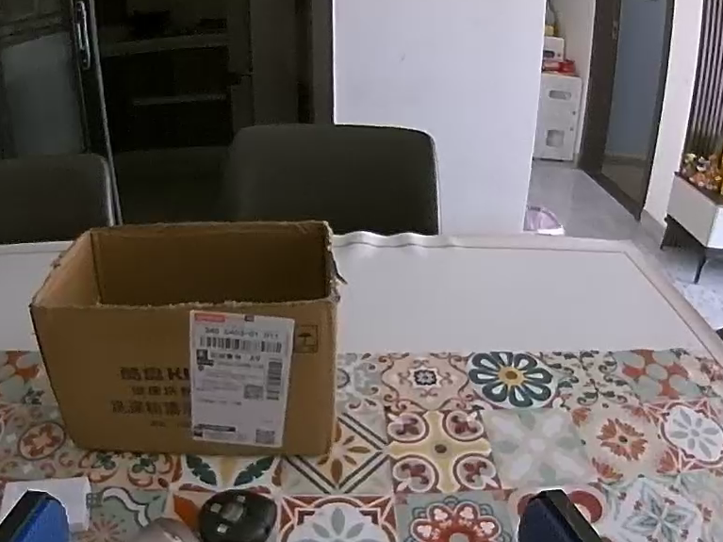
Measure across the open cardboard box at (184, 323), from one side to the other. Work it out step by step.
Actual span ≈ 20.7 cm
Edge pixels: (184, 223), (184, 451)
Span in the image = 451 − 223 = 228 px
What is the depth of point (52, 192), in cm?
90.5
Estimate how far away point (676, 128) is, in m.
2.25
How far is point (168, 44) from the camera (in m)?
3.10
